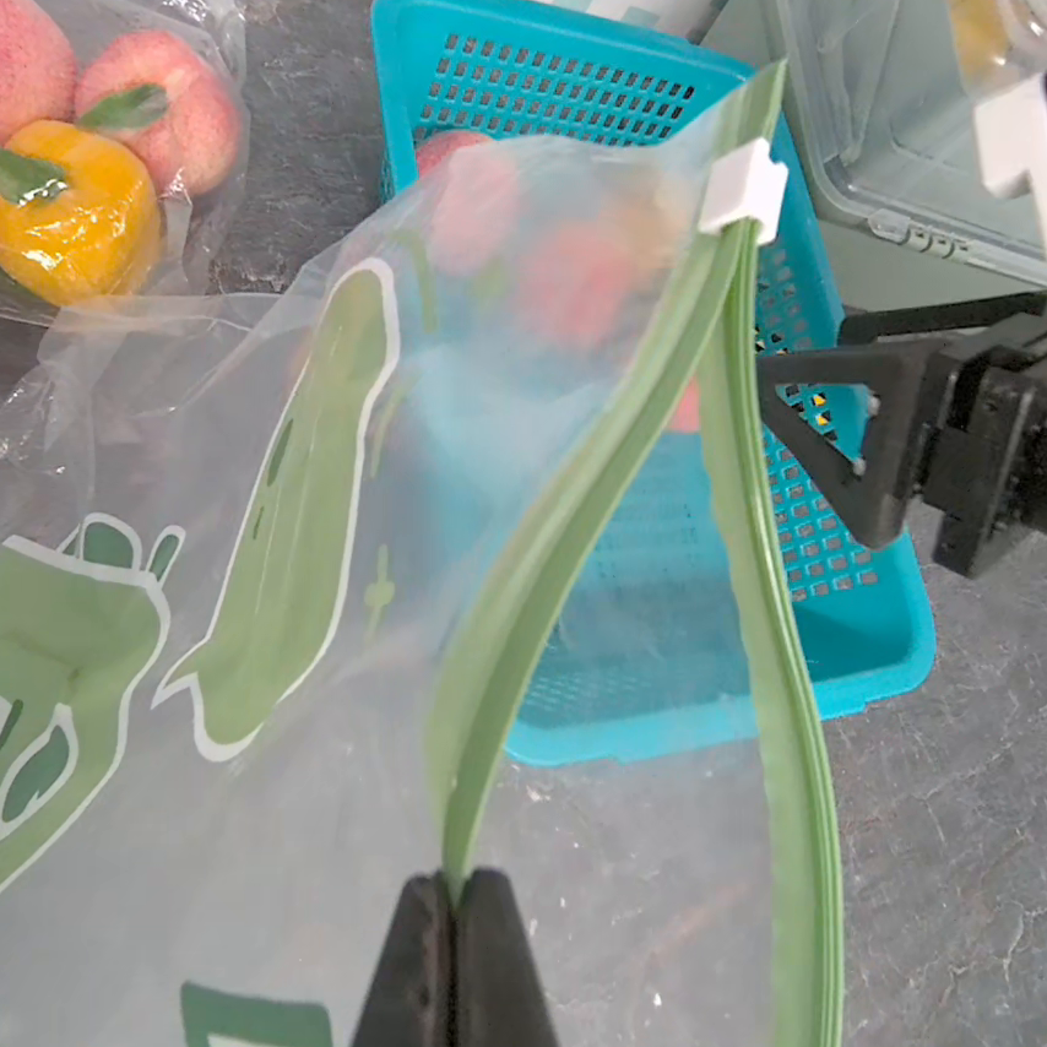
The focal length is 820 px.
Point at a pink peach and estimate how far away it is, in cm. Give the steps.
Pixel: (191, 139)
Opposite edges: (133, 151), (206, 63)
Apparent size = sqrt((206 - 133)^2 + (151 - 63)^2) = 114 px
Actual size ≈ 5.6 cm
Distance = focal length * actual size / apparent size = 820 * 5.6 / 114 = 40.3 cm
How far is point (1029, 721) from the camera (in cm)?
57.7
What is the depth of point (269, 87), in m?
0.485
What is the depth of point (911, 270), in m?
0.545
